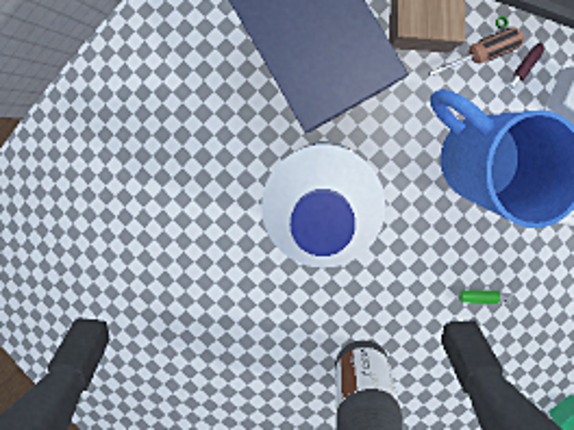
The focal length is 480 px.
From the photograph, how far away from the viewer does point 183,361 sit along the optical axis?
0.408 m

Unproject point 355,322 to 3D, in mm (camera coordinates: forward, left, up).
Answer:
(388, -57, -90)

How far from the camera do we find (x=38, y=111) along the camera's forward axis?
0.380 metres

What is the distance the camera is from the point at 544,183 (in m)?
0.295

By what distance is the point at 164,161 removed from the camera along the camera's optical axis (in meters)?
0.378

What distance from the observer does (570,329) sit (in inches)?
14.77

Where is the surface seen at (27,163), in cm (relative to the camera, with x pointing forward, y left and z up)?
(38.9, 23.7, 4.1)

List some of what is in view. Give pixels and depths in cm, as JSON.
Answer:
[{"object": "block", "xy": [427, 11], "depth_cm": 29.5}, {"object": "plug", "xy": [483, 296], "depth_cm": 36.4}, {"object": "screwdriver", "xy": [490, 48], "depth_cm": 32.4}, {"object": "bottle", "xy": [322, 209], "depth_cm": 21.5}, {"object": "mug", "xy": [522, 163], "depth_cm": 33.9}, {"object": "box", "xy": [316, 35], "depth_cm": 27.6}]

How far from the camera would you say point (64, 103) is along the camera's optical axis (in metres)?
0.376

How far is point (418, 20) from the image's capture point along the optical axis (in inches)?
11.68

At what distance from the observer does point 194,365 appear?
1.338 ft
